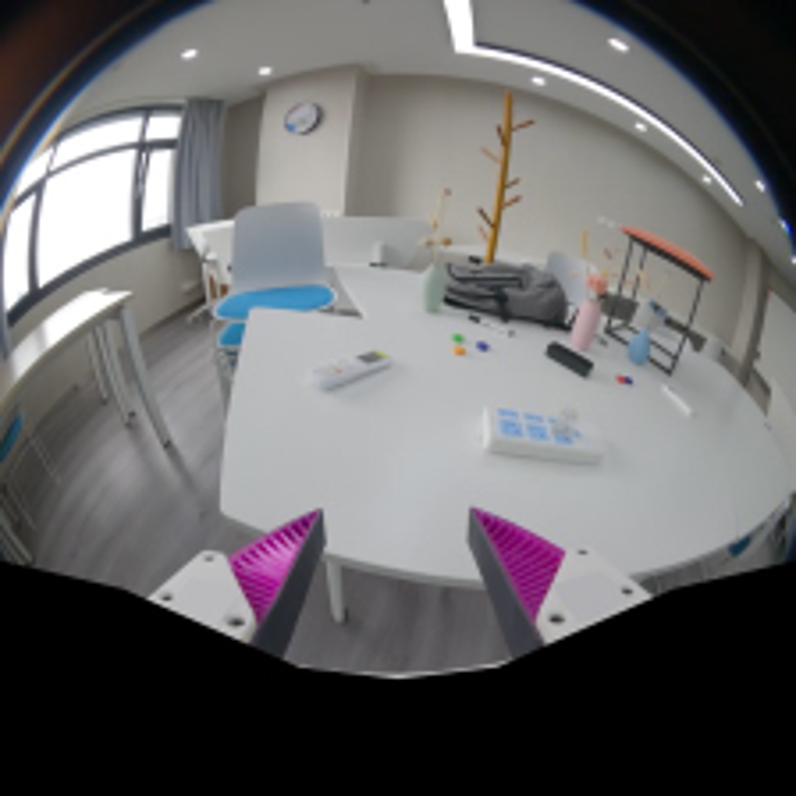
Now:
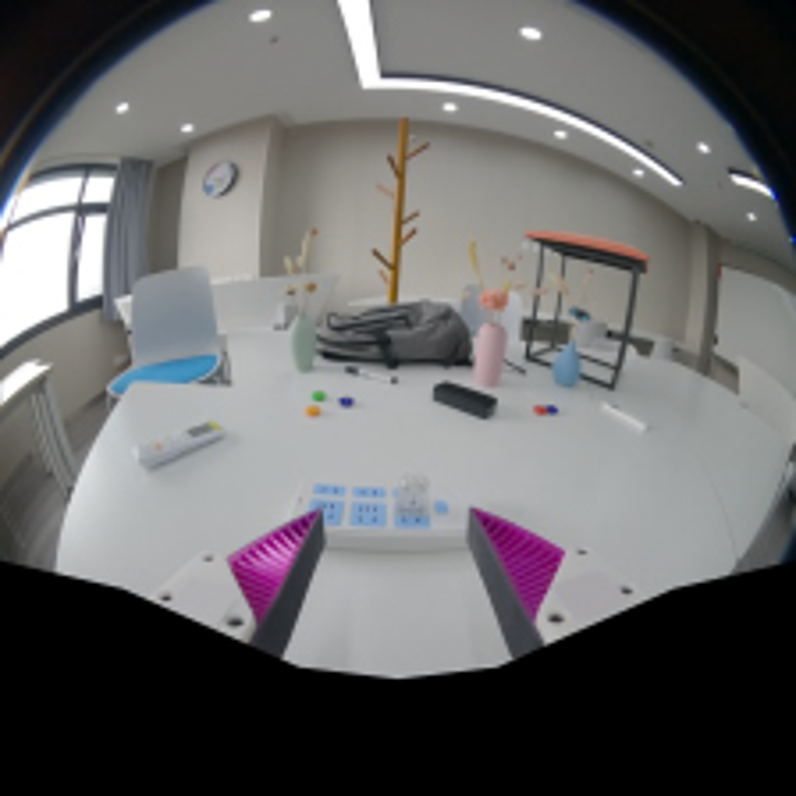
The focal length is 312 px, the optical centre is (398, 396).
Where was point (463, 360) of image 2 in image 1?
[561, 324]
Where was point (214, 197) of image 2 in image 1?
[297, 135]
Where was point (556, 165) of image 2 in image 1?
[635, 152]
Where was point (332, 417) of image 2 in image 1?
[474, 358]
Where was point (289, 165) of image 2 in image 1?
[375, 111]
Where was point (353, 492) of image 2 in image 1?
[523, 416]
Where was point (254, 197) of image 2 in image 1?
[340, 138]
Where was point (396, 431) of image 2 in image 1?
[527, 377]
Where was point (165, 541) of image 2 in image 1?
[374, 451]
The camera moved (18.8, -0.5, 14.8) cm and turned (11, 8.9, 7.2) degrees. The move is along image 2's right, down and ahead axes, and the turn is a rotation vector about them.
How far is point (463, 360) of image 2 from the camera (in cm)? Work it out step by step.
Match in image 1: (561, 324)
Lens distortion: too large to triangulate
Depth by eye: about 93.5 cm
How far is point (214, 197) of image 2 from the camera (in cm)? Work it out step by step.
Match in image 1: (297, 135)
Lens distortion: too large to triangulate
Depth by eye: about 203.6 cm
